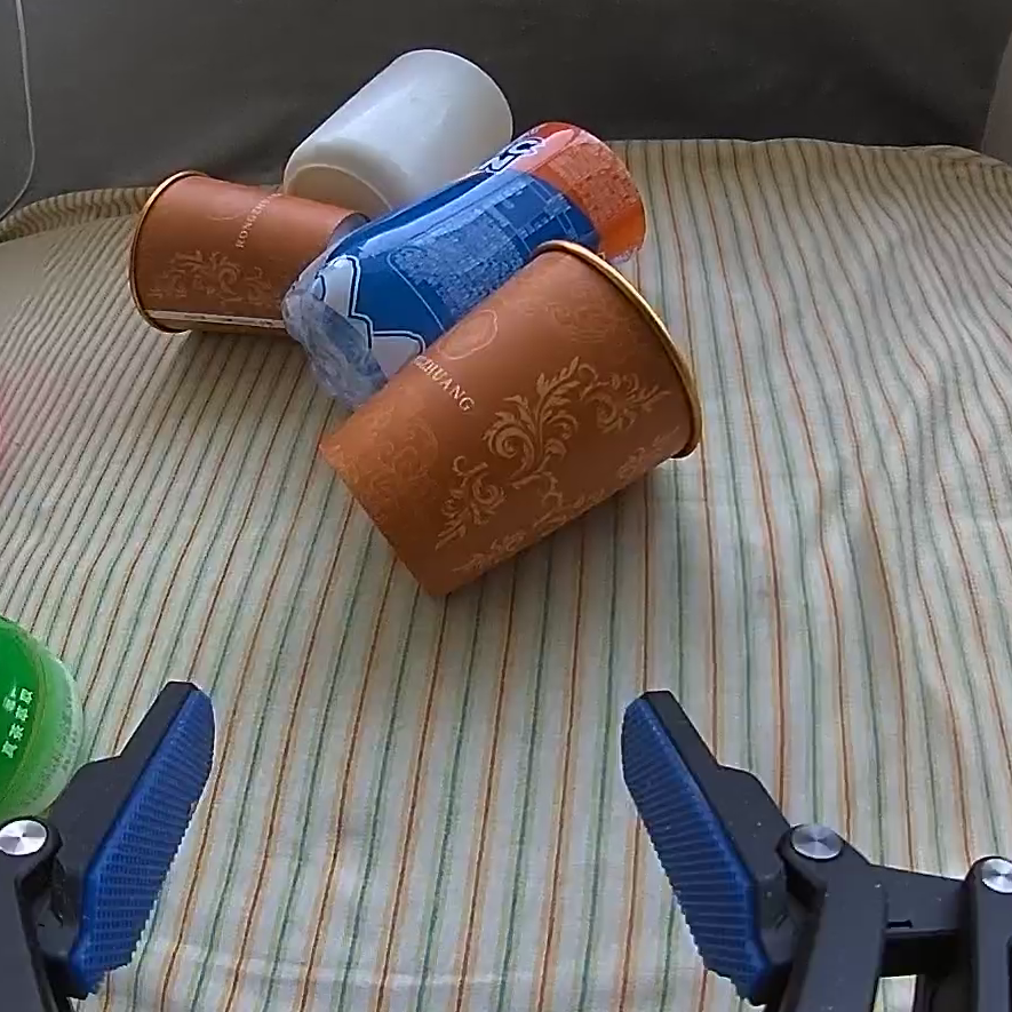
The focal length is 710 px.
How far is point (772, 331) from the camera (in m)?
0.229
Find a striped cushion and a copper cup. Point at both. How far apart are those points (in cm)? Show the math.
Striped cushion: pixel (935, 586), depth ≈ 16.2 cm
Copper cup: pixel (562, 390), depth ≈ 16.1 cm
Offset across the image ≈ 12.7 cm
Depth offset = 16.2 - 16.1 = 0.1 cm
Straight-line distance = √(offset across the image² + depth offset²) = √(12.7² + 0.1²) = 12.7 cm
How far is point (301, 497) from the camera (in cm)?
23.6
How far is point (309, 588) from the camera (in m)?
0.213
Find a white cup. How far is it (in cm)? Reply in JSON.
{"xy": [428, 117], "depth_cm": 26.0}
